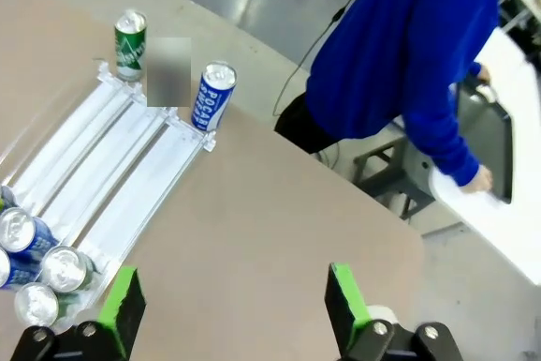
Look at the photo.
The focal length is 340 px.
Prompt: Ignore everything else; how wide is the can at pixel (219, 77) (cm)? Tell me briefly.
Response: The can at pixel (219, 77) is roughly 4.6cm across.

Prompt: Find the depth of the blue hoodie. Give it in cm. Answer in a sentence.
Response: The camera's distance to the blue hoodie comes out to 54.2cm.

